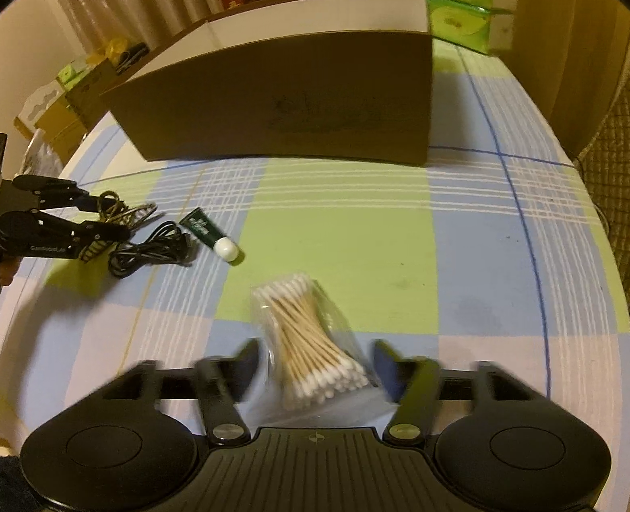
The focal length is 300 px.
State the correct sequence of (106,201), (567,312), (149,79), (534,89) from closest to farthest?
1. (567,312)
2. (149,79)
3. (106,201)
4. (534,89)

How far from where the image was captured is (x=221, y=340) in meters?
0.19

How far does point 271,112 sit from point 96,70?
1.35 m

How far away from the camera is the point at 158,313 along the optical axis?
21.1 cm

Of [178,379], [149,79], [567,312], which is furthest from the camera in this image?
[149,79]

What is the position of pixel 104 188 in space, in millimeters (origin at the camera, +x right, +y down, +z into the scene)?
(-295, -100, 342)

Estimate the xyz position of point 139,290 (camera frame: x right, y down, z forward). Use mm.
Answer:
(-150, 28, 227)

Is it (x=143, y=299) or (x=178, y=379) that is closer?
(x=178, y=379)

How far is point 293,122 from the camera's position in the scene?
0.777ft

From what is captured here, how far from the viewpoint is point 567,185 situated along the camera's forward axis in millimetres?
200

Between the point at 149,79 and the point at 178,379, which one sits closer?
the point at 178,379

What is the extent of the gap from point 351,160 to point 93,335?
283 millimetres

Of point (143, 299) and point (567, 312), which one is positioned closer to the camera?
point (567, 312)

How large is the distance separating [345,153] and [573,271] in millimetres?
211

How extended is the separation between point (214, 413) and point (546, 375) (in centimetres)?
18.3

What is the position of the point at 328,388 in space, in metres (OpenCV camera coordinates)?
(0.006, 0.058, 0.124)

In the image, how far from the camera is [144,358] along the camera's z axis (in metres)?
0.19

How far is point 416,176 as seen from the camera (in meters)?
0.23

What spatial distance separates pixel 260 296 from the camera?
14.6 cm

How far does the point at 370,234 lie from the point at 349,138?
0.283 ft

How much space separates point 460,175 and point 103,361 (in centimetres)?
33.8

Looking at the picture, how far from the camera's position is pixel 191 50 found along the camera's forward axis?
355 mm

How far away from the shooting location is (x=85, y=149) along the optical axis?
0.45m
